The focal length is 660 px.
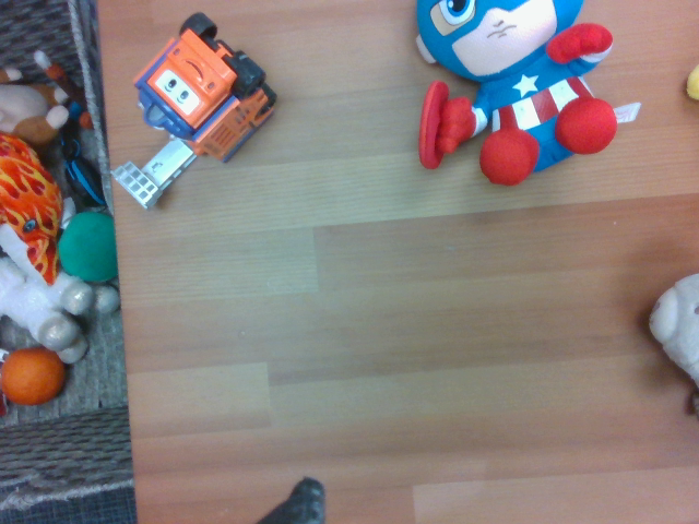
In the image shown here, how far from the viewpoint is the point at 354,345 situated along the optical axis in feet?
1.47

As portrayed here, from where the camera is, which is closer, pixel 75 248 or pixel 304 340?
pixel 304 340

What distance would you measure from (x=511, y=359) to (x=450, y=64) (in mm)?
200

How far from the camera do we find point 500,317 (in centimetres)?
45.2

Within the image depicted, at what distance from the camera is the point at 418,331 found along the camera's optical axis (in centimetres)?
45.1

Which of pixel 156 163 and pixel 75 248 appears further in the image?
pixel 75 248

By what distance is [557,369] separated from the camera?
0.45m

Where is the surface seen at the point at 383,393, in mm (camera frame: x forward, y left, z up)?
(450, -22, -94)

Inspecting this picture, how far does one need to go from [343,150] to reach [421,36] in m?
0.09

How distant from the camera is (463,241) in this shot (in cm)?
45.2

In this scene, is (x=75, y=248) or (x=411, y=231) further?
(x=75, y=248)

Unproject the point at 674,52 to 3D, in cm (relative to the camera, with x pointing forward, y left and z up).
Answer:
(45.4, -22.0, 13.8)

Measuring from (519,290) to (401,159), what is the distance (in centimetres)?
12.0

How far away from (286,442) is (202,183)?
18.5 cm

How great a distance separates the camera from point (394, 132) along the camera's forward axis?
17.85 inches

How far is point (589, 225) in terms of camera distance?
45.3cm

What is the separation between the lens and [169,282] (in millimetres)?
452

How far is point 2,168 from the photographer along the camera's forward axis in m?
0.66

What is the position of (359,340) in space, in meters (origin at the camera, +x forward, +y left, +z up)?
(0.449, -0.006, -0.057)

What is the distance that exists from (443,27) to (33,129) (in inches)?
19.47

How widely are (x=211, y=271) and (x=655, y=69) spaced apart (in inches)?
13.08
